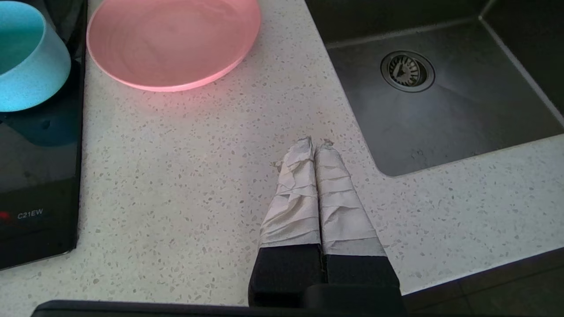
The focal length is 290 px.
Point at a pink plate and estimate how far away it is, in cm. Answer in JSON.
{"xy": [167, 44], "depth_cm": 36.0}
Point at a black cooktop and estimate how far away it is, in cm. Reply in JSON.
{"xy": [40, 129], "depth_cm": 30.5}
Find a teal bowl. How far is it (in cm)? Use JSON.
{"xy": [30, 35], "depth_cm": 34.2}
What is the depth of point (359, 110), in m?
0.58
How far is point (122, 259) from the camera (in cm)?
24.7
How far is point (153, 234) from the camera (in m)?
0.26
